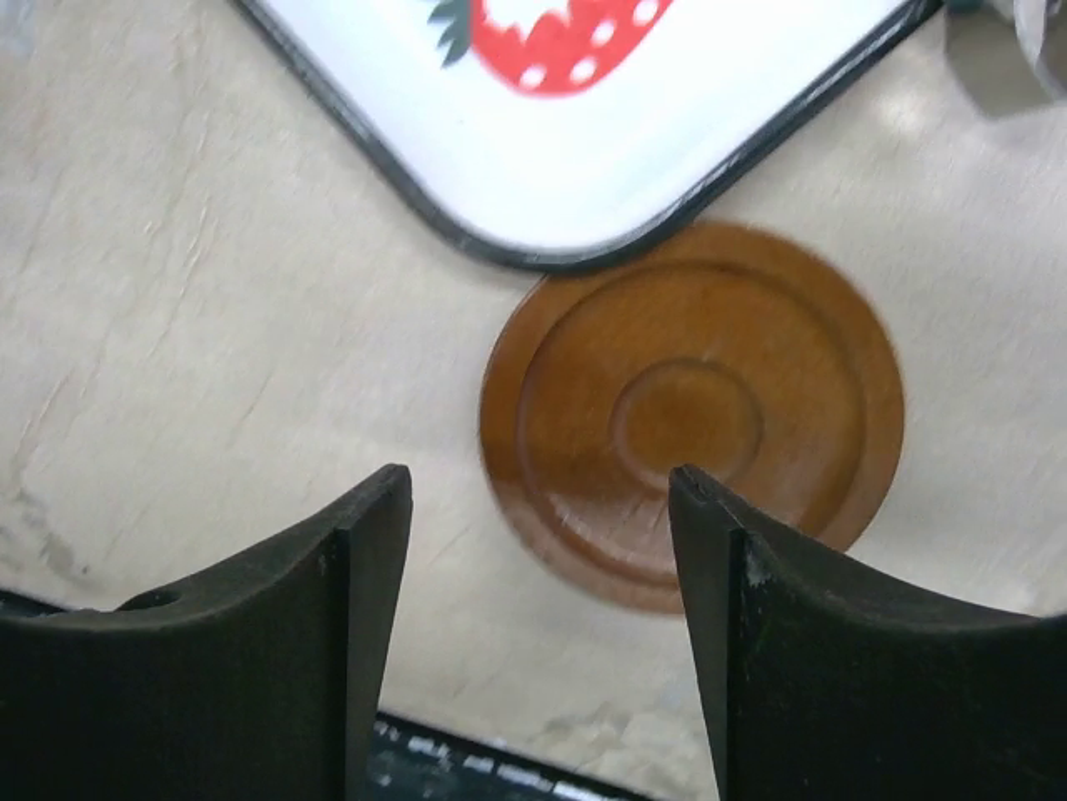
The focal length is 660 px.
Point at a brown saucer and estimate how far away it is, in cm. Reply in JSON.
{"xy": [724, 354], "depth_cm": 16.9}
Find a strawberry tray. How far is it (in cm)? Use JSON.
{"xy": [557, 134], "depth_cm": 15.9}
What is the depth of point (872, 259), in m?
0.164
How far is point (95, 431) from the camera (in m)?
0.202
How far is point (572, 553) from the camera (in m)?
0.191
